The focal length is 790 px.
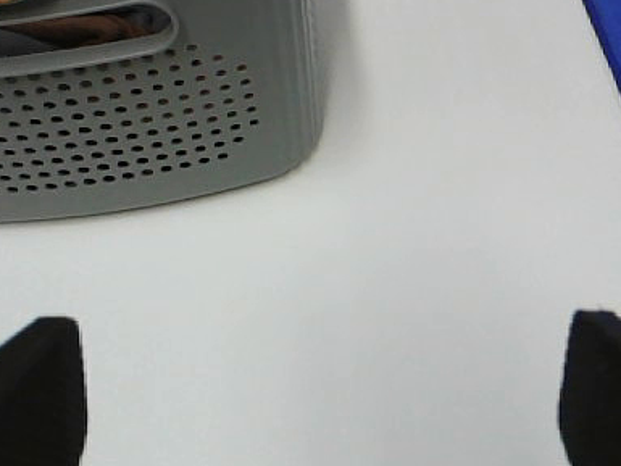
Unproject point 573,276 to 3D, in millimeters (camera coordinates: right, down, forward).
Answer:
(134, 22, 409)

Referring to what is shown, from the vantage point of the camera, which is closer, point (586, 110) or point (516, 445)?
point (516, 445)

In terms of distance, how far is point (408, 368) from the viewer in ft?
1.278

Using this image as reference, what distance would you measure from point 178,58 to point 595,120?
0.253 metres

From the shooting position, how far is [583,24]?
1.685 feet

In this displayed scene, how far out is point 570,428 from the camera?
0.121 m

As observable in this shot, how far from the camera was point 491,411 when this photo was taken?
14.70 inches

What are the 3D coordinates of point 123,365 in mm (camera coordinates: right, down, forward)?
(-93, 65, 405)

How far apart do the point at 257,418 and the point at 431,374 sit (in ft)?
0.277

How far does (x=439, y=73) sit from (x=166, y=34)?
212 mm

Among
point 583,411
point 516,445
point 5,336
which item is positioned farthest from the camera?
point 5,336

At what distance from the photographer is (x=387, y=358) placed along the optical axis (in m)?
0.393

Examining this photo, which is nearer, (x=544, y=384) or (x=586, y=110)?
(x=544, y=384)

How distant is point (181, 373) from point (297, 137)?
0.139 meters

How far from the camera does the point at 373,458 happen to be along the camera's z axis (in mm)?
367

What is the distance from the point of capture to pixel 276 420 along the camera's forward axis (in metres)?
0.381

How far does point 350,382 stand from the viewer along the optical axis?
388 mm

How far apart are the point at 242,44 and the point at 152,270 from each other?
13.9cm

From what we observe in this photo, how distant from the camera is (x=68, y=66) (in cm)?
34.7

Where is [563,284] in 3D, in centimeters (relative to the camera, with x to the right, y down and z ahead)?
(12.8, 2.6, 40.6)

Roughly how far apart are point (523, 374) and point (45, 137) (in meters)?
0.257

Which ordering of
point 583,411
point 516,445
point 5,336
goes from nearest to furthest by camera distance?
point 583,411, point 516,445, point 5,336
